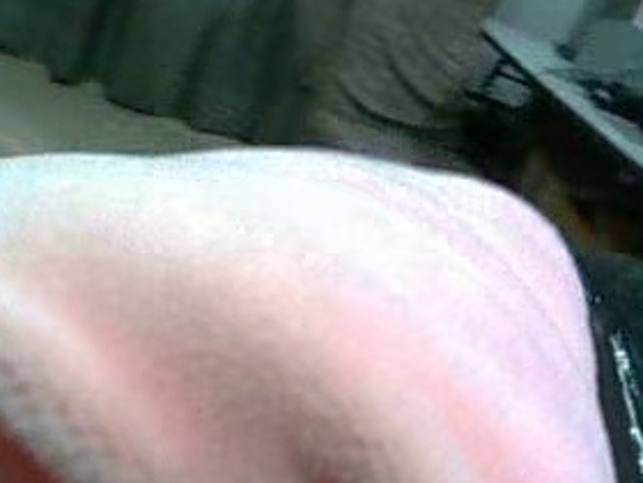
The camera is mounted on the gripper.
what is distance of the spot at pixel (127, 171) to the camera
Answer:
6.7 cm
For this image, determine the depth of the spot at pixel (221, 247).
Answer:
5.9 cm
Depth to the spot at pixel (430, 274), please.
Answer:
6.1 cm
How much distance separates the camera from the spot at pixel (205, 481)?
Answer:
5.8 cm
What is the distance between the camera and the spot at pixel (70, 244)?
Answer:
6.1 cm
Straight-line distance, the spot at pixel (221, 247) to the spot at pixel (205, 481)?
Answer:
1.4 cm
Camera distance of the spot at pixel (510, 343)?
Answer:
6.0 cm
